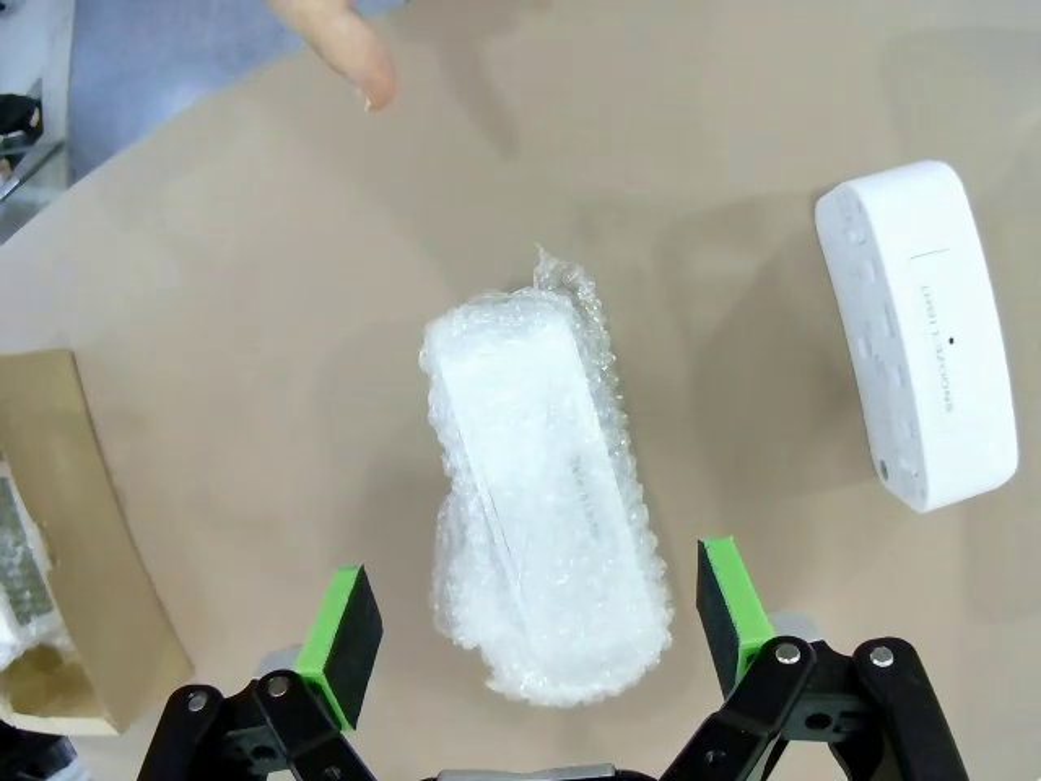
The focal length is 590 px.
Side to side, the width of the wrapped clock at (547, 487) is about 74 mm.
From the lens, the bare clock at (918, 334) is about 180 mm away.
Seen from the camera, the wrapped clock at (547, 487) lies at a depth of 198 mm.
